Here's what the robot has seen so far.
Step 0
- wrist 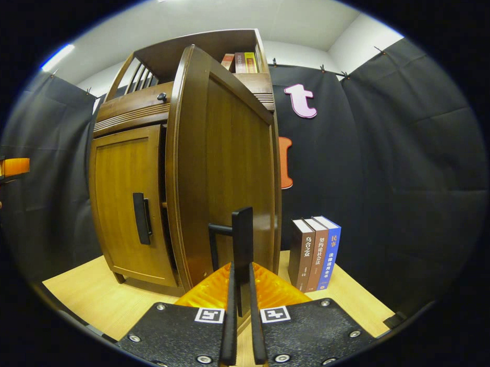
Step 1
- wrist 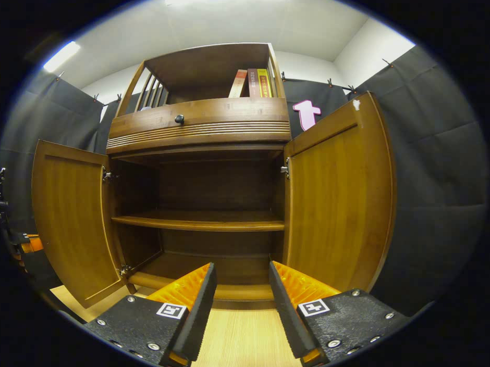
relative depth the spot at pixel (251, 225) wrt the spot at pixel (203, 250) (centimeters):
-34.9
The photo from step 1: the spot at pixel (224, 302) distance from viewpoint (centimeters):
51.4
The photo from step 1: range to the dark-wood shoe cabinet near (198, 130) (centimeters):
39.3
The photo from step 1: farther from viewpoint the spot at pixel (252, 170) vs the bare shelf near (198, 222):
spot at pixel (252, 170)
